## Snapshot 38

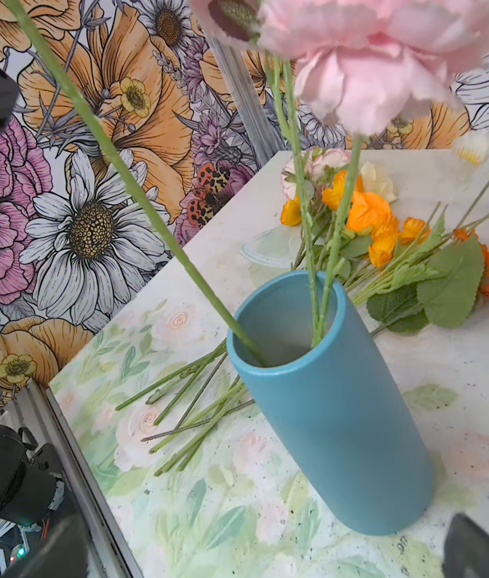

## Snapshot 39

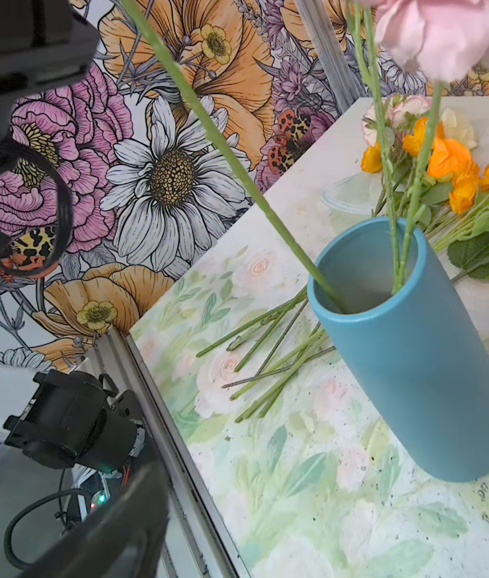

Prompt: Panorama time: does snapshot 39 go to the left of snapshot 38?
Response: yes

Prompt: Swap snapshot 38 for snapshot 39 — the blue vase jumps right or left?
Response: right

